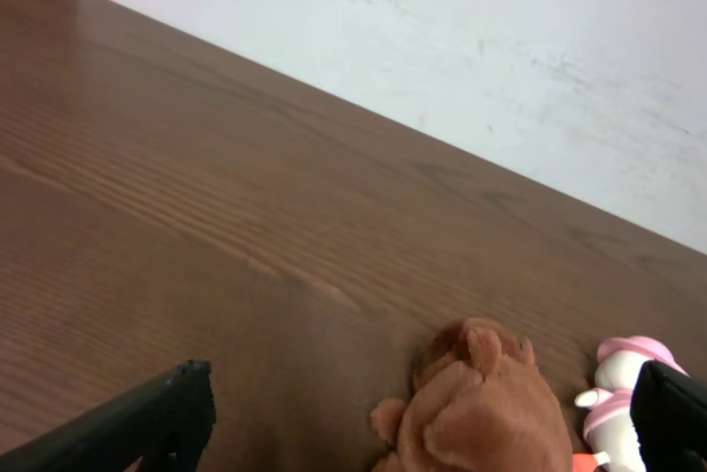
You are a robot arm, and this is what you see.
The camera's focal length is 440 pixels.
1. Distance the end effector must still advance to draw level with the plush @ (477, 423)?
It's 5.6 cm.
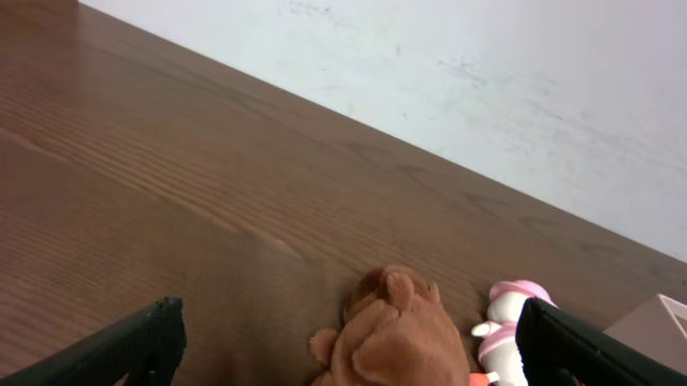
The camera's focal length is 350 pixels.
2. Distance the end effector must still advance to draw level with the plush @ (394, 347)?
It's 5.7 cm.
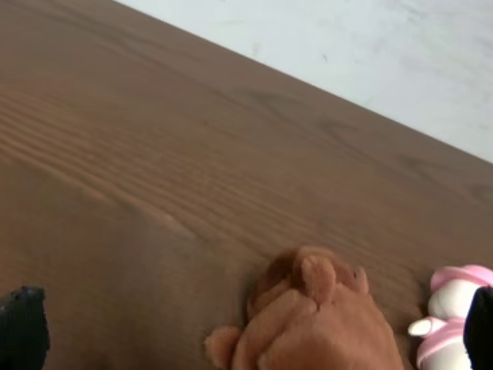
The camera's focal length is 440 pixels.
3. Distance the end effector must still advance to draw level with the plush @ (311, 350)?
It's 5.7 cm.
